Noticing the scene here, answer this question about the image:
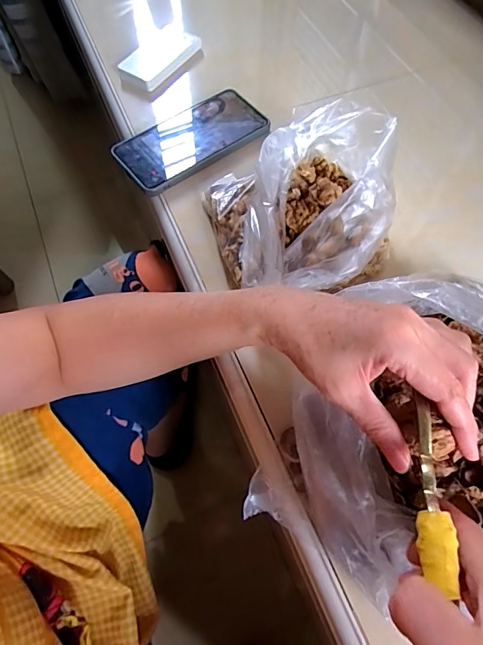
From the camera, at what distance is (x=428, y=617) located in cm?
16.7

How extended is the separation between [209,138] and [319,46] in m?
0.945

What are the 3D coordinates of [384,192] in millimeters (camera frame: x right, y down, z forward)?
(119, -109, 324)

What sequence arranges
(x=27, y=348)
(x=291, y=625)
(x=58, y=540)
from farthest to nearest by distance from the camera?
(x=291, y=625) → (x=58, y=540) → (x=27, y=348)

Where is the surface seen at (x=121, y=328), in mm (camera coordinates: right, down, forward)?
(-88, 3, 309)

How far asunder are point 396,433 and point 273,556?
0.573 metres

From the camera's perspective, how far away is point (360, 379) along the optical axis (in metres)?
0.238

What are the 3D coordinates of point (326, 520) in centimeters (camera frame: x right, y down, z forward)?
(5.4, 12.3, 26.6)

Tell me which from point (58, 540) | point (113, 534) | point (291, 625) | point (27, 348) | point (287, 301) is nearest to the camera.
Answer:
point (287, 301)

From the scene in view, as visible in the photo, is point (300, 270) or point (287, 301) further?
point (300, 270)

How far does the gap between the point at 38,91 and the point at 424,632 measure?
1312mm

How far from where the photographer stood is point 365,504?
0.253 m

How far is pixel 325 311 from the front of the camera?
0.815 feet

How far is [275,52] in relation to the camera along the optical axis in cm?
118.8

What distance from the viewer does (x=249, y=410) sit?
332 mm

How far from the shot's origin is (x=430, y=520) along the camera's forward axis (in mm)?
196

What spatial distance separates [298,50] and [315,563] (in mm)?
1305

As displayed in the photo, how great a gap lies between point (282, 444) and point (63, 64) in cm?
104.1

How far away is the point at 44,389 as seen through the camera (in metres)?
0.333

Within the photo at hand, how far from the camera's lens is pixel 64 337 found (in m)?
0.312

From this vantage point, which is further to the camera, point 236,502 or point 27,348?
point 236,502

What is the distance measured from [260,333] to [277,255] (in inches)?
3.12

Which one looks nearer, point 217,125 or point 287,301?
point 287,301
